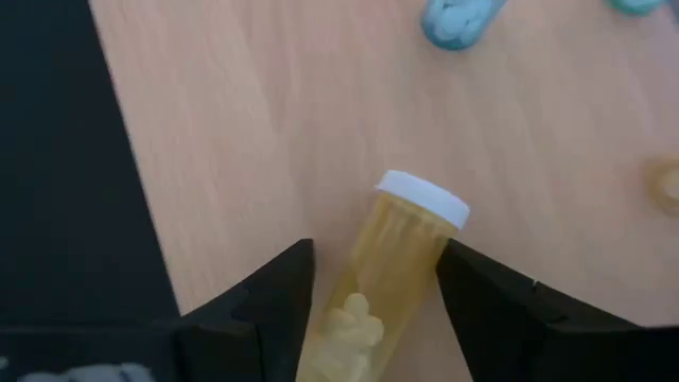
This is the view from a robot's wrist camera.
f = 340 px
hand move to the yellow bottle at (418, 216) = 0.4 inches right, 0.6 inches up, 0.3 inches back
gripper aim correction toward the white cap at (399, 184) = 0.3 inches right, 0.9 inches up
